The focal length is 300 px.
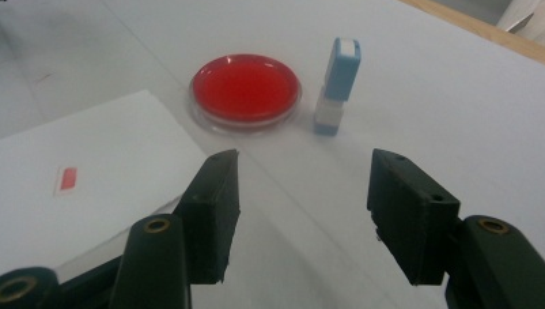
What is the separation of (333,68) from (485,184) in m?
0.122

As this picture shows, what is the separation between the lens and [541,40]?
5.448ft

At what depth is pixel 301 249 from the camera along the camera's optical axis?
0.150 meters

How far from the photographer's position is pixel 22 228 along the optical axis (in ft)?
0.492

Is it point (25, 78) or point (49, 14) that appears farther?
point (49, 14)

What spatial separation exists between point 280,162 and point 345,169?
0.041 m

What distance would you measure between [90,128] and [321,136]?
15.4cm

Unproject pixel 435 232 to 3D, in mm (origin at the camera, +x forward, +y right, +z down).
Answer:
(69, 39, 18)

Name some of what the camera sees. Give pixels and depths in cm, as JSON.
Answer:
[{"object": "white sheet", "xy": [78, 177], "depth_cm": 17.1}, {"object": "small blue-and-white upright stamp", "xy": [337, 86], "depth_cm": 17.4}]

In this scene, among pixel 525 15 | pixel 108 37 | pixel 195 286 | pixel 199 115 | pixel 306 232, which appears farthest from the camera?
pixel 525 15

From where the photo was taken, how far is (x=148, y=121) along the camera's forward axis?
0.203 meters

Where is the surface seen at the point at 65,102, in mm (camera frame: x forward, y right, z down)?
(212, -147, -37)

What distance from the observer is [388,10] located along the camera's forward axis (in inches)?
13.57

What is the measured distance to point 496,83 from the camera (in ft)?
0.847

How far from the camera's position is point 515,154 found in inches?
7.95

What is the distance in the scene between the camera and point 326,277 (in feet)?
0.463

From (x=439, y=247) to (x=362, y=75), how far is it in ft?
0.682

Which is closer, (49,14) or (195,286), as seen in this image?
(195,286)
